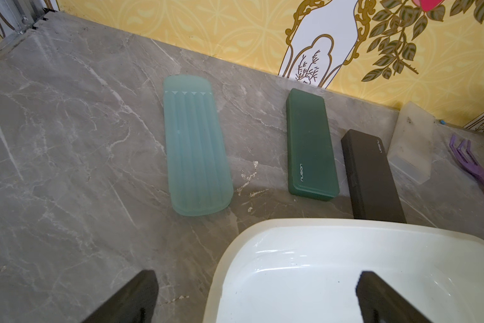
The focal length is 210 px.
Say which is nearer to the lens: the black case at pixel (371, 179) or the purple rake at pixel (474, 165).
black case
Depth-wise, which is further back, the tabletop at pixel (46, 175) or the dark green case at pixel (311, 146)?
dark green case
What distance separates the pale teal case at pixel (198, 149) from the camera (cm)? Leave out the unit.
29.8
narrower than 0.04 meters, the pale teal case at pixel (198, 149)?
No
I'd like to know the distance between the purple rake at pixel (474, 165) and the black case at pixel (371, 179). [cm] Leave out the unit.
32.9
